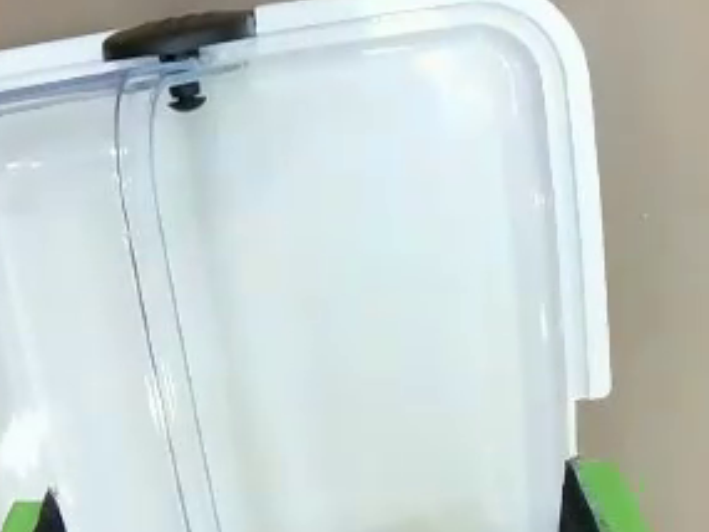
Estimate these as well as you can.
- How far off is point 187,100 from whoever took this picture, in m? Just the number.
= 0.338
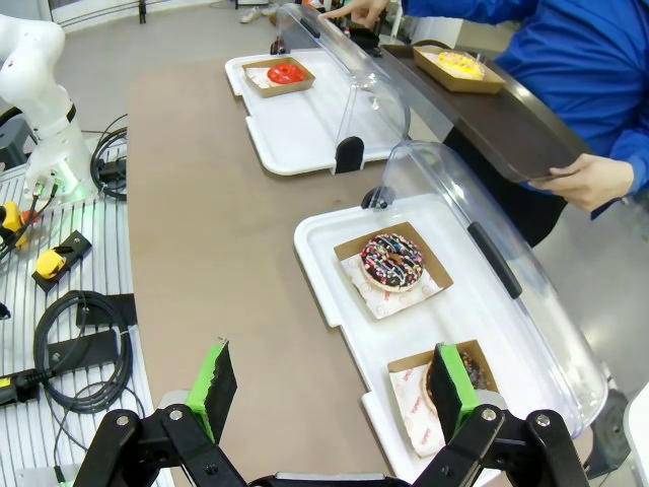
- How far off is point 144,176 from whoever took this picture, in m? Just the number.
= 0.616
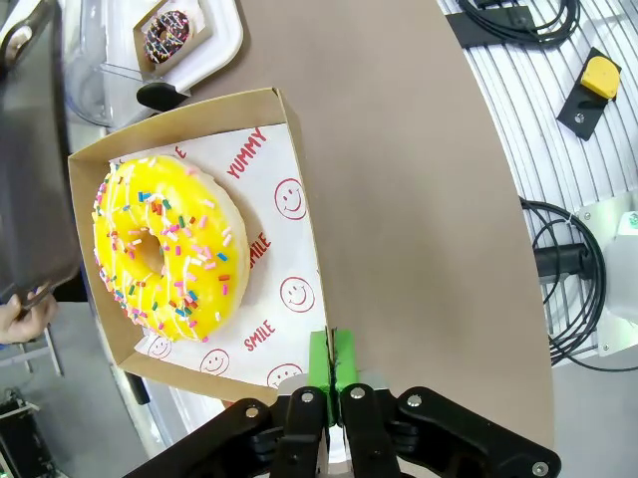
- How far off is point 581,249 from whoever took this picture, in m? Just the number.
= 0.412
